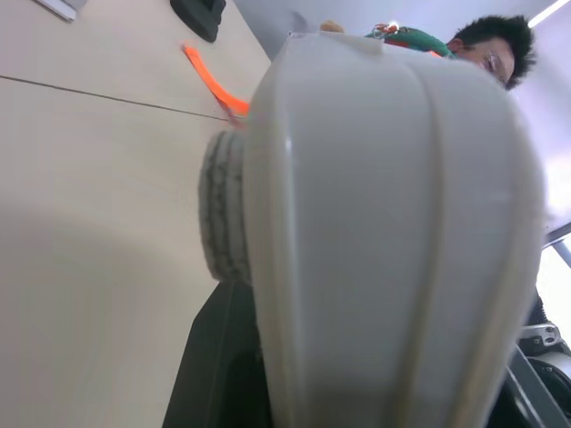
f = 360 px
**Question:** Say whether pixel [175, 121] is located less than 20in from the camera that shot this. Return a boolean.
**Answer:** True

**Question:** Estimate the distance between the camera and pixel [409, 313]. Report lengths in inches. Answer in a sentence.
**Answer:** From where the picture was taken, pixel [409, 313] is about 2.1in away.

**Question:** i need the depth for pixel [391, 367]
Report lengths in inches. Answer in a sentence.
**Answer:** Relative to the camera, pixel [391, 367] sits at a depth of 2.2in.

**Question:** From where this photo was taken, how far away is pixel [185, 10], in inches? Answer in a sentence.
**Answer:** From where the picture was taken, pixel [185, 10] is about 17.5in away.

**Question:** For pixel [29, 82] and pixel [338, 42], whose distance to the camera is larger? Answer in a sentence.
**Answer:** From the camera's viewpoint, the farther of pixel [29, 82] and pixel [338, 42] is pixel [29, 82].

**Question:** How far is pixel [316, 289] from where the picture was taken, in inches? Answer in a sentence.
**Answer:** Pixel [316, 289] is at a depth of 2.1in.

